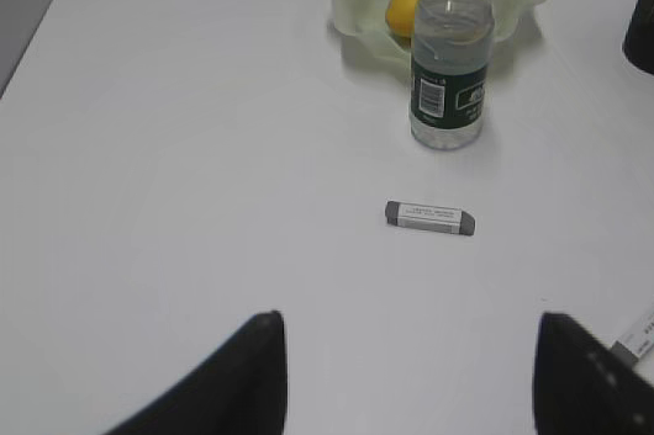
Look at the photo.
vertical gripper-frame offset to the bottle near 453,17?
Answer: 0.039 m up
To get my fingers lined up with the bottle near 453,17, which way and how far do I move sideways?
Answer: 0.034 m to the right
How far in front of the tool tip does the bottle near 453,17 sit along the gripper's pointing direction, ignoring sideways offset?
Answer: 0.326 m
